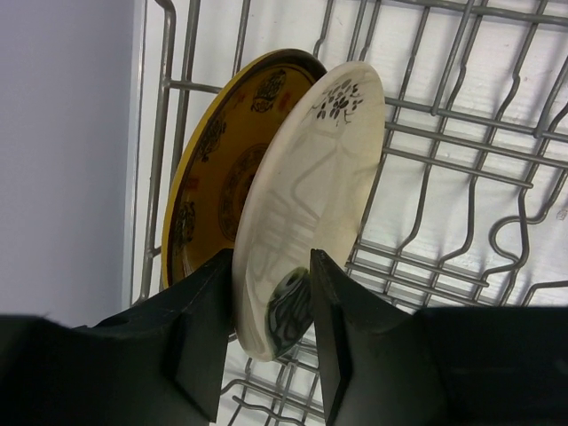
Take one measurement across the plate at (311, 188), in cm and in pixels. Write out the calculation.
True size: about 12.9 cm
Opposite edges: (252, 357), (355, 62)
Apparent size = sqrt((355 - 252)^2 + (357 - 62)^2) = 312 px
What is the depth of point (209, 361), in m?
0.097
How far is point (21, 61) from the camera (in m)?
0.214
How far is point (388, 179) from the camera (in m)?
0.230
